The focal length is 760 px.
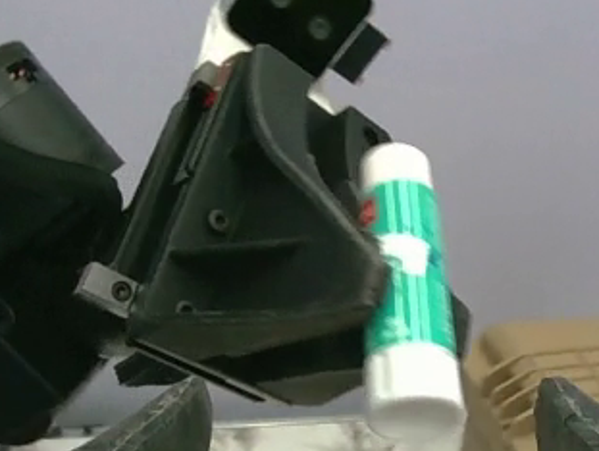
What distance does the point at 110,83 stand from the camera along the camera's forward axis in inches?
26.65

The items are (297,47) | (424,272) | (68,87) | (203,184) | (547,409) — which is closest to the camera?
(547,409)

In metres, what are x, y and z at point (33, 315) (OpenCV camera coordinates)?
(-0.106, 0.037, 0.318)

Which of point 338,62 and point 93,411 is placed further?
point 93,411

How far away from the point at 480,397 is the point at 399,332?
0.478 metres

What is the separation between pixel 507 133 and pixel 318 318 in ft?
2.032

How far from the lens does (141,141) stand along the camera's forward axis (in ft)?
2.309

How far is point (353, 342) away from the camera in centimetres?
18.6

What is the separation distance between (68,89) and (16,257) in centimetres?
39.4

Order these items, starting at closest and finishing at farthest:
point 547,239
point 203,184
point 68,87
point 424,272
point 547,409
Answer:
1. point 547,409
2. point 424,272
3. point 203,184
4. point 68,87
5. point 547,239

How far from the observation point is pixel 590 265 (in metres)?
0.836

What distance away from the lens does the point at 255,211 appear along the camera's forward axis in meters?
0.219

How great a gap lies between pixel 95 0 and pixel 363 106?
0.240 metres

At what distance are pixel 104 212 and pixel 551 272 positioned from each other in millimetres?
648

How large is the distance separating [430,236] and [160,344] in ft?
0.282

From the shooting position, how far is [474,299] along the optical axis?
83.6 centimetres

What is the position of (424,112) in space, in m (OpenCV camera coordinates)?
(0.120, -0.106, 0.723)

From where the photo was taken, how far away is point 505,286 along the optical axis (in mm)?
833

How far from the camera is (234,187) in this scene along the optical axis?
229 millimetres

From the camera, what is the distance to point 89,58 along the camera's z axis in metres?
0.664

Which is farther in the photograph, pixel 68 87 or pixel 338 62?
pixel 68 87

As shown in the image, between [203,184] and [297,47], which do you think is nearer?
[203,184]

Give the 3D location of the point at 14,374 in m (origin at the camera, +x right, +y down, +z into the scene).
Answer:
(-0.115, 0.061, 0.319)
